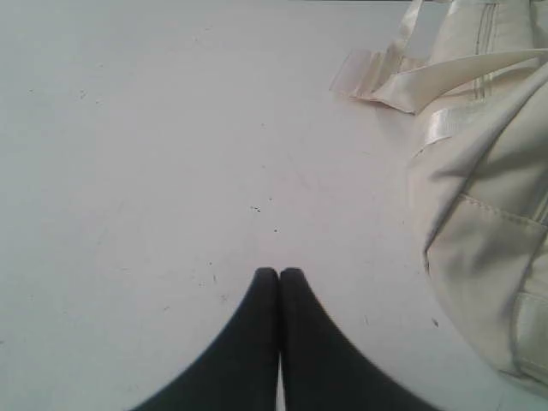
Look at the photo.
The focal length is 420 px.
> Length of the straight line joining pixel x=424, y=258 and the duffel bag seen at x=488, y=222? Round it. Tell me briefly.
roughly 4 cm
> Which object has the greater depth, the duffel bag seen at x=488, y=222 or pixel x=354, y=18? Tell me briefly.
I think pixel x=354, y=18.
> Which lies at the greater depth: pixel x=110, y=265 or pixel x=537, y=340? Tell me briefly.
That would be pixel x=110, y=265.
